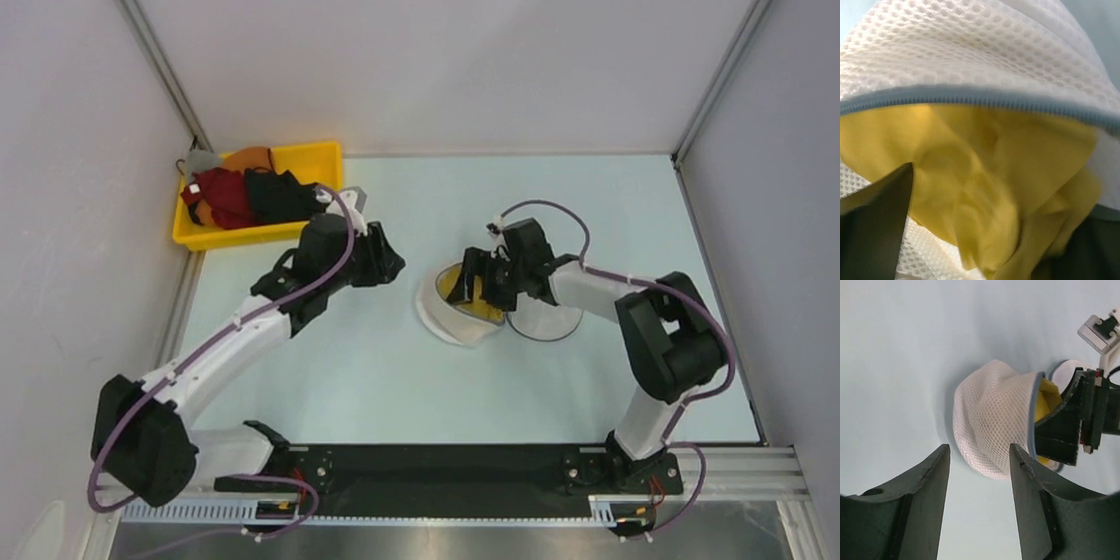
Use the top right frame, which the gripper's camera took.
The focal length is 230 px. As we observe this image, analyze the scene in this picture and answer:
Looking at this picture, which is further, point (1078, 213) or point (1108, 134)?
point (1108, 134)

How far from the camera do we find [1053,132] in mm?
91

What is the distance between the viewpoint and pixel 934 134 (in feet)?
0.37

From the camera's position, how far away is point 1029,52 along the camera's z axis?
93mm

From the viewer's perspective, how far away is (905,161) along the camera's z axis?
131 mm

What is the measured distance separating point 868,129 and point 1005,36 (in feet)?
0.31

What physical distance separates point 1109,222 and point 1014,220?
0.135ft

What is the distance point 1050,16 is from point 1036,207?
81 millimetres

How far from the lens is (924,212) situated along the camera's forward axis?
130 mm

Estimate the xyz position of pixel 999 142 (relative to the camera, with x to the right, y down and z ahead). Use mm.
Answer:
(8, 1, 99)

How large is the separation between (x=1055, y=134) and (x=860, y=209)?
0.248 ft

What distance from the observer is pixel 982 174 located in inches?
3.96

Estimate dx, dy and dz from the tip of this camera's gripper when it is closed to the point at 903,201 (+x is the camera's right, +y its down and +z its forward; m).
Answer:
(-0.028, 0.017, -0.030)

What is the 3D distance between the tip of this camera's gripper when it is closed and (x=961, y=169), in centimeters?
3.9

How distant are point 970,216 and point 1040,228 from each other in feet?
0.11

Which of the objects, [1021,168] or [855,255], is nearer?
[855,255]

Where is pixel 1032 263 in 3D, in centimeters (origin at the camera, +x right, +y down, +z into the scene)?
(2.1, 4.9, 9.2)

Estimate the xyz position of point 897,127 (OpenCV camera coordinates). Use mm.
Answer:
(-47, -7, 126)

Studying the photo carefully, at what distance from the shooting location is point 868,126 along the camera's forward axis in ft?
0.43

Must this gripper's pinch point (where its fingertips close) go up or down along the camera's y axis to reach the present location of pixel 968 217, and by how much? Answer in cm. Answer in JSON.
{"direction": "down", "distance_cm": 2.2}

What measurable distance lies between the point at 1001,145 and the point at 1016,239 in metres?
0.04

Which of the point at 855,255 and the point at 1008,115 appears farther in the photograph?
the point at 1008,115

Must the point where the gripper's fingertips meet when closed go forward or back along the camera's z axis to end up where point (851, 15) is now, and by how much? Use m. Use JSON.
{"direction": "forward", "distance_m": 0.132}

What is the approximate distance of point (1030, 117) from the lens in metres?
0.09

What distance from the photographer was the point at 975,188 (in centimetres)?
10.4
